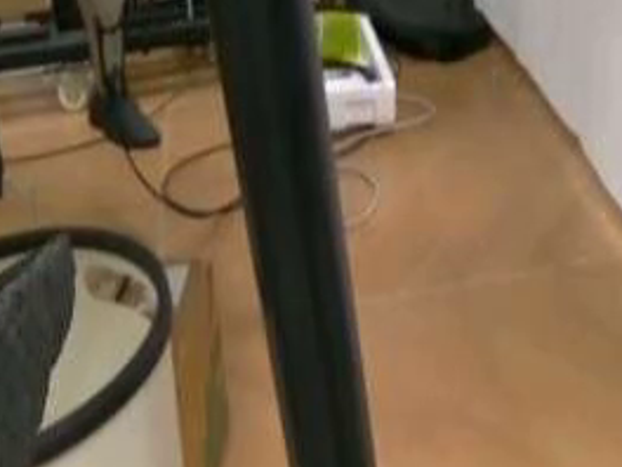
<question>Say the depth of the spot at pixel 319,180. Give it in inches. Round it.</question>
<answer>About 14 inches.</answer>
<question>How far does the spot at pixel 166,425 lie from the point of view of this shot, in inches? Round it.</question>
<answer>Close to 19 inches.</answer>
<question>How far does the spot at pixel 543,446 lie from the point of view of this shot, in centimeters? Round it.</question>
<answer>Its depth is about 97 centimeters.</answer>
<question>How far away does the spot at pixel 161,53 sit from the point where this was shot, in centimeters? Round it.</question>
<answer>217 centimeters or so.</answer>
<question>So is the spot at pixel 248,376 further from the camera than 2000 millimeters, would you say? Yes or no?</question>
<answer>no</answer>
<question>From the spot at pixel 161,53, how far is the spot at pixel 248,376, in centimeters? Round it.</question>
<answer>I get 122 centimeters.</answer>
